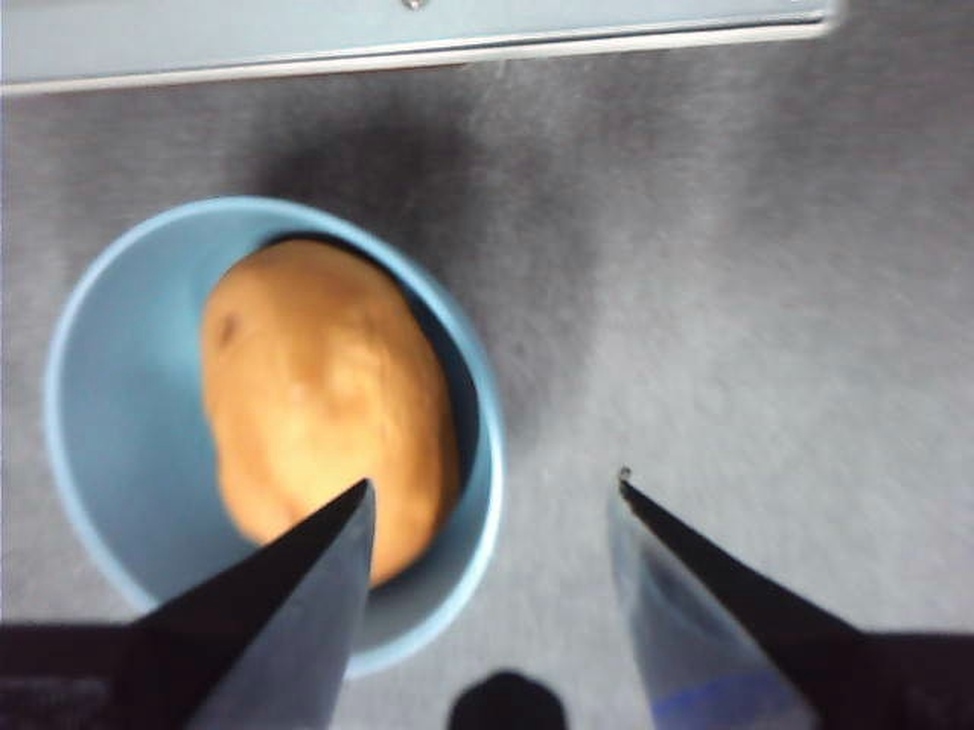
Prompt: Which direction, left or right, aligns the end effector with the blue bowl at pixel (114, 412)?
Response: left

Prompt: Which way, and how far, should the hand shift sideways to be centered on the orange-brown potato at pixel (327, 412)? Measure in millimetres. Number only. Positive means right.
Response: -41

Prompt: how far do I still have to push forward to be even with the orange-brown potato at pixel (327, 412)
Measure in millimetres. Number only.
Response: 33

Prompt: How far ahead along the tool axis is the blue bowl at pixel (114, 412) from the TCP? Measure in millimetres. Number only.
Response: 56

